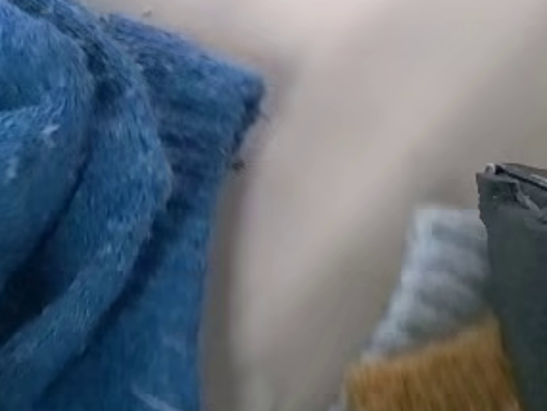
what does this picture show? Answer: a fuzzy blue cloth lies on a pale surface, with a blurry whitish item, something mustard-brown and a dark gripper part at the lower right.
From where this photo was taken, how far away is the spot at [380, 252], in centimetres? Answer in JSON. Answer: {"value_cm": 11.3}
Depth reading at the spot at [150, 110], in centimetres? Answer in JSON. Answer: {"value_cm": 10.4}
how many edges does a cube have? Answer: a cube has 12 edges.
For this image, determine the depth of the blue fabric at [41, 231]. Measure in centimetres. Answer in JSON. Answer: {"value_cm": 9.6}
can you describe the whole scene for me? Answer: a bunched-up, fuzzy blue cloth fills the left side, resting on a plain beige or off-white surface. at the lower right there's a blurry pale grey-white item and something mustard-brown with a fuzzy look. a dark grey part, probably the gripper's finger, comes in from the right edge.
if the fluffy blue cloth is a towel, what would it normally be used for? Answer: a towel is normally used for drying things off.
